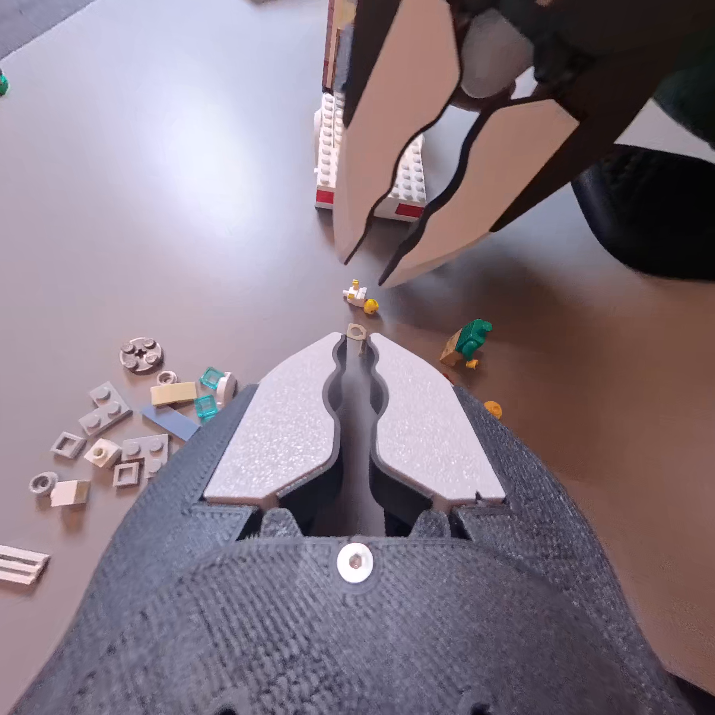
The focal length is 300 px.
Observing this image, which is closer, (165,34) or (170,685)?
(170,685)

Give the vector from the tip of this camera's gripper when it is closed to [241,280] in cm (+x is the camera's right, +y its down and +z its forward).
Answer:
(-6.2, -3.2, 1.6)

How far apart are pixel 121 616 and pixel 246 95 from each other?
0.923 feet

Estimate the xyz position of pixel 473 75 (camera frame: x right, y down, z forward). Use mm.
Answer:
(45, -109, 116)

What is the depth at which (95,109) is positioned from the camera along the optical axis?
0.588 ft

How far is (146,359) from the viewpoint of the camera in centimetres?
13.2

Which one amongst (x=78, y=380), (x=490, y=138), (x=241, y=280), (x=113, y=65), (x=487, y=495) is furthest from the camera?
(x=113, y=65)

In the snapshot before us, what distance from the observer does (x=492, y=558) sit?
2.00 inches

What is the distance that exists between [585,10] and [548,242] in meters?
0.159

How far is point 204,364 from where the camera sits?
14.1cm

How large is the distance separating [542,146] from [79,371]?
0.202 m

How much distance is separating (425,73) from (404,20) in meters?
0.014

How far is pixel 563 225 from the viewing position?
0.760 ft

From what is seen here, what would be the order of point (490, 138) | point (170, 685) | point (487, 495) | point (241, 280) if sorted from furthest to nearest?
point (241, 280) > point (490, 138) > point (487, 495) > point (170, 685)

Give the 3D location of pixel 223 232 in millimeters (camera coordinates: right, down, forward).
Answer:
(-75, -70, 168)

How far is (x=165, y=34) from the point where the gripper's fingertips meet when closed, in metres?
0.272

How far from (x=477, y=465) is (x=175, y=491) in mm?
68

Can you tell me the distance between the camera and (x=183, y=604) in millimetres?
45

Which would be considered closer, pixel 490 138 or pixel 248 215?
pixel 490 138

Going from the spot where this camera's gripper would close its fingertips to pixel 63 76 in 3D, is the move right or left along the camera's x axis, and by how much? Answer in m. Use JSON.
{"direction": "left", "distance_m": 0.179}

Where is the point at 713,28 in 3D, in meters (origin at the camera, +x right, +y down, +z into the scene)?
(0.187, -0.173, 0.157)

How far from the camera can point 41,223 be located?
0.148 meters

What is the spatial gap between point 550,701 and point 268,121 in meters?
0.279

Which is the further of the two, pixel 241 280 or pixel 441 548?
pixel 241 280

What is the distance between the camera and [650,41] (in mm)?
84

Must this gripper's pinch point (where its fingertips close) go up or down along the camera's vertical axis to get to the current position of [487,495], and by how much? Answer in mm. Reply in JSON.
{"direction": "down", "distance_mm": 39}

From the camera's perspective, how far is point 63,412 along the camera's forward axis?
12.2 centimetres
